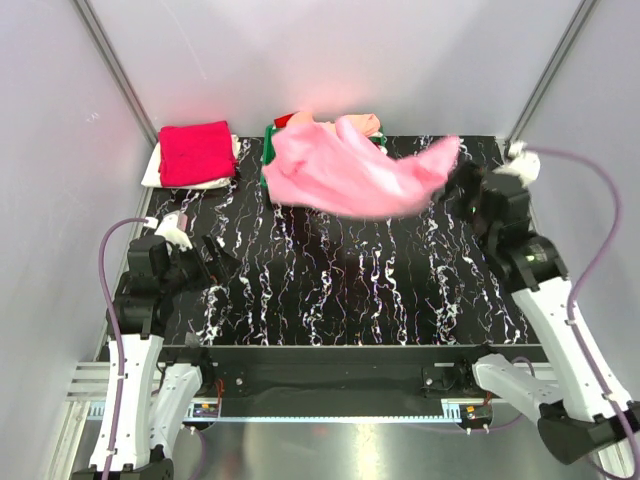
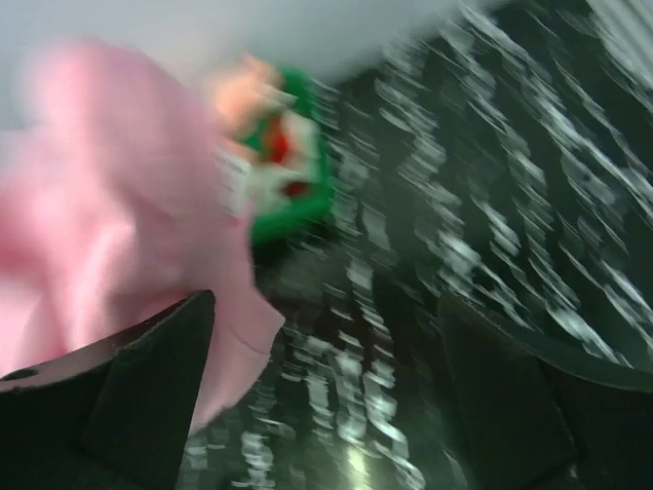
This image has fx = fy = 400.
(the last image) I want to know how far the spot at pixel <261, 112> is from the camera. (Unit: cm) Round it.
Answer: 51 cm.
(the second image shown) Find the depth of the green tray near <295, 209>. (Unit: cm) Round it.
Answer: 52 cm.
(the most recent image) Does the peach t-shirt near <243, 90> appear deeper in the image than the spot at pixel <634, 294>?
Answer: Yes.
